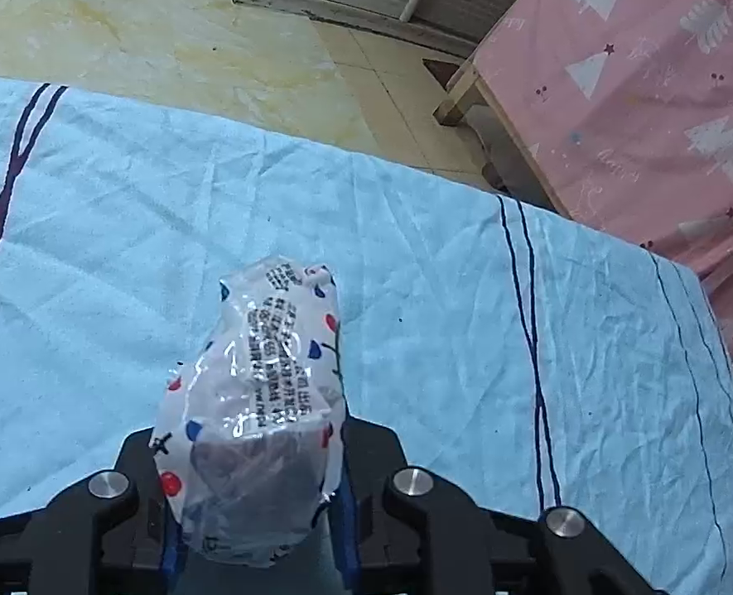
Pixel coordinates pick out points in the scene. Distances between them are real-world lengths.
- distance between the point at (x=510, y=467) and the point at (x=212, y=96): 137.3 centimeters
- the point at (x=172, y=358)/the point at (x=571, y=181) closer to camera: the point at (x=172, y=358)
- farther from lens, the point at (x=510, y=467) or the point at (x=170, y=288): the point at (x=510, y=467)
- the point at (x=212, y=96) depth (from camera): 129.9 centimeters
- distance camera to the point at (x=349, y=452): 9.6 centimeters
